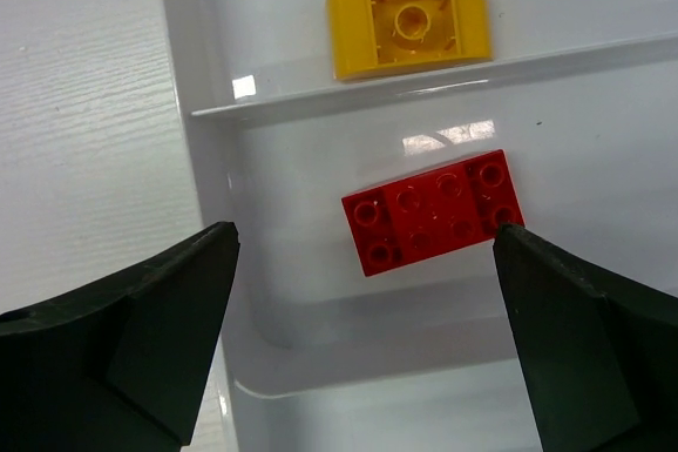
Q1. For this frame, decide whether the end effector is aligned with the upturned yellow brick at (408, 22) to within 2 cm.
A1. nope

